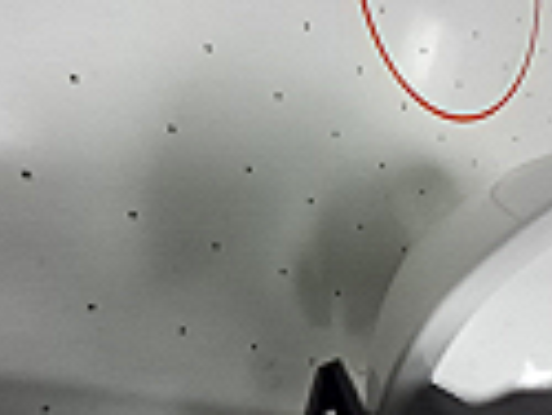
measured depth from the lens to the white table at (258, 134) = 0.13 meters
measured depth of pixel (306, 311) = 0.14 meters
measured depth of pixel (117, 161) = 0.11 meters
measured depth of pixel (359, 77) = 0.15 meters
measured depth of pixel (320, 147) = 0.14 meters
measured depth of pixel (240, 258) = 0.13 meters
